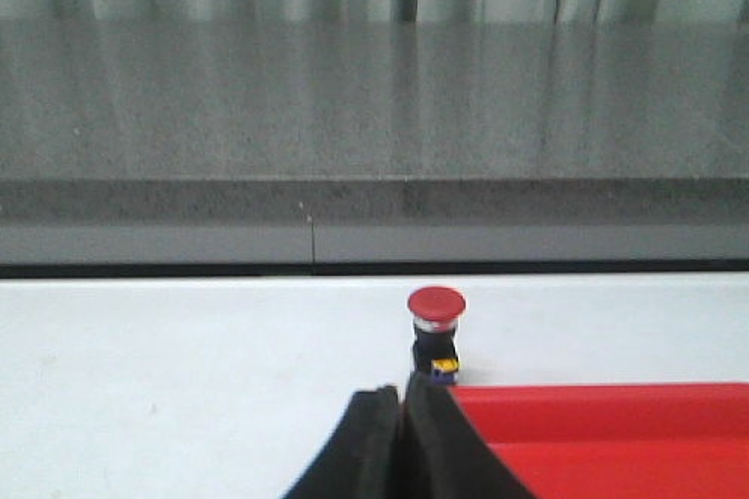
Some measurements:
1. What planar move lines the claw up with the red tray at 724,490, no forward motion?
The sideways and vertical offset from the gripper's axis to the red tray at 724,490 is 20 cm to the right and 21 cm down.
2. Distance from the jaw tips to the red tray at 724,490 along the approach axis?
The forward offset of the red tray at 724,490 from the gripper's fingertips along the tool axis is 27 cm.
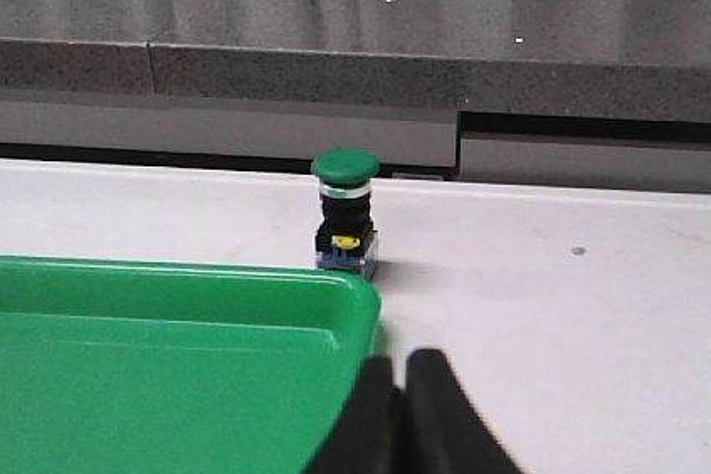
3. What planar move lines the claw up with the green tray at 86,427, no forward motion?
The sideways and vertical offset from the gripper's axis to the green tray at 86,427 is 14 cm to the left and 16 cm down.
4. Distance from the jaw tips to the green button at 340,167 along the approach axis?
The forward offset of the green button at 340,167 from the gripper's fingertips along the tool axis is 33 cm.
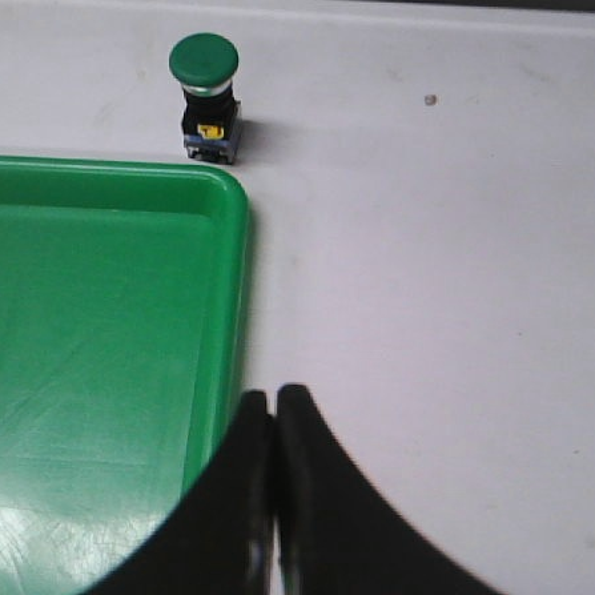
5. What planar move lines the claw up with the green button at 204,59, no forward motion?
The sideways and vertical offset from the gripper's axis to the green button at 204,59 is 4 cm to the left and 5 cm up.
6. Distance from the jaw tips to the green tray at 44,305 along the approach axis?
The forward offset of the green tray at 44,305 from the gripper's fingertips along the tool axis is 24 cm.
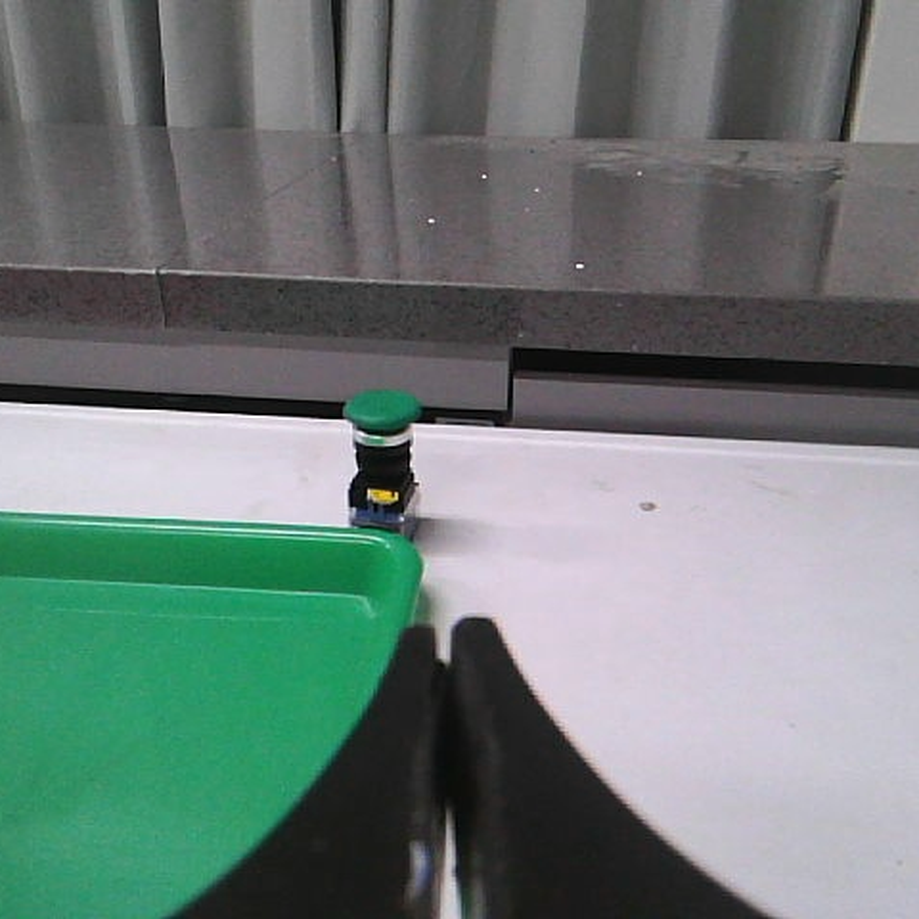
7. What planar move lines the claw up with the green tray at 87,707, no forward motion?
The sideways and vertical offset from the gripper's axis to the green tray at 87,707 is 14 cm to the left and 16 cm down.
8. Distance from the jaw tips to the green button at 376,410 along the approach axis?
The forward offset of the green button at 376,410 from the gripper's fingertips along the tool axis is 33 cm.
